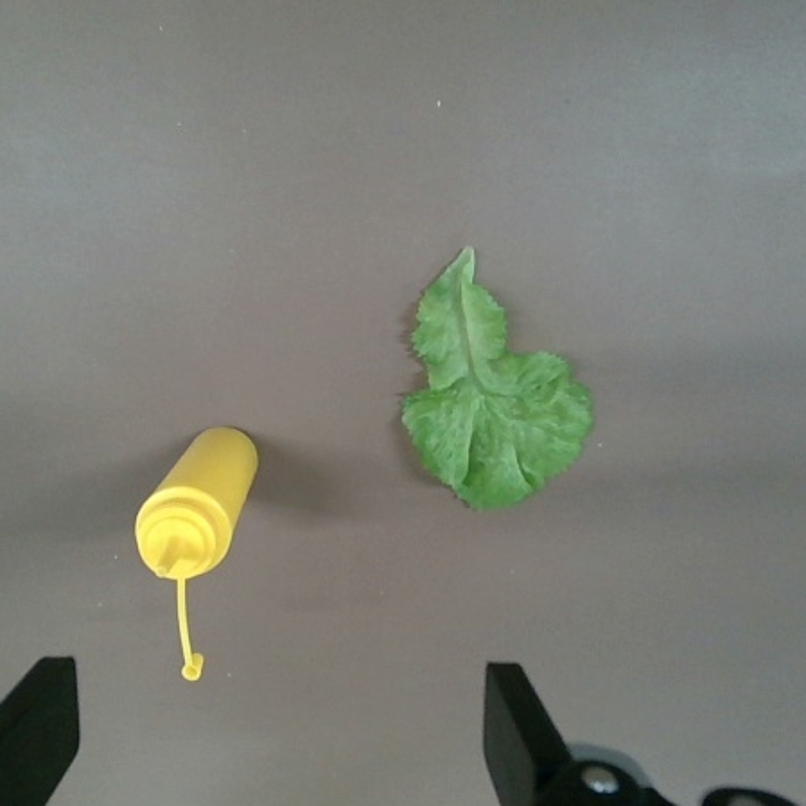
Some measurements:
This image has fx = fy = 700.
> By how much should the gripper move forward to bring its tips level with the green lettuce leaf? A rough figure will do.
30 cm forward.
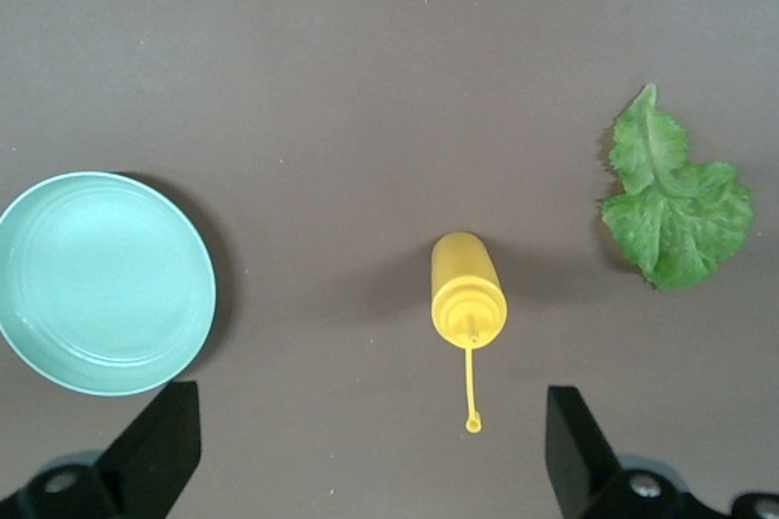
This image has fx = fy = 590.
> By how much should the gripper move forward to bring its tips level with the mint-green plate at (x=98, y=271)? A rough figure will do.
35 cm forward.
